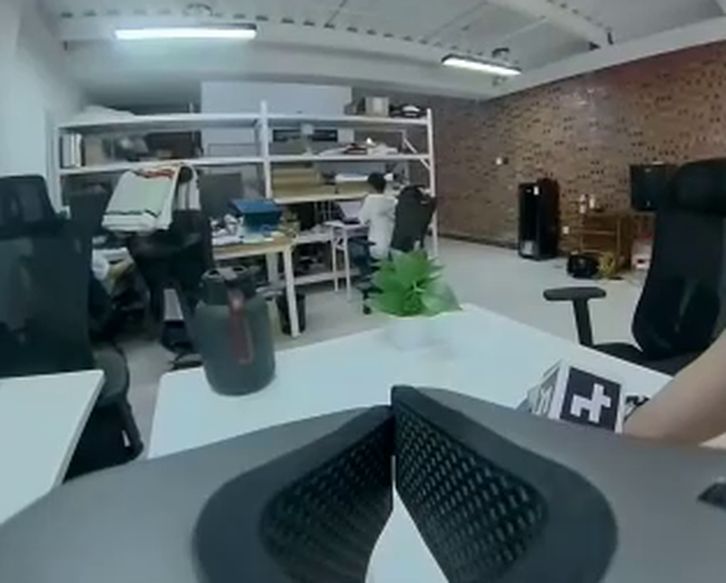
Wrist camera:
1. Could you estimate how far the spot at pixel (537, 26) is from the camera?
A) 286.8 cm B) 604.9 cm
A) 286.8 cm
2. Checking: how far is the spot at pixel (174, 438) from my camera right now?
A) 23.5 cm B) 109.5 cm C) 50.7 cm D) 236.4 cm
C) 50.7 cm
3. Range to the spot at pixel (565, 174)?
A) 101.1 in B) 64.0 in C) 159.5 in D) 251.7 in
C) 159.5 in
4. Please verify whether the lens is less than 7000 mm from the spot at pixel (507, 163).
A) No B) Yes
B) Yes
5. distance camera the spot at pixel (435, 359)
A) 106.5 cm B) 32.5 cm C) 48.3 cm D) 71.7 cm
D) 71.7 cm
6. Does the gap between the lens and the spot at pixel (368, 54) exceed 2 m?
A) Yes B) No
A) Yes
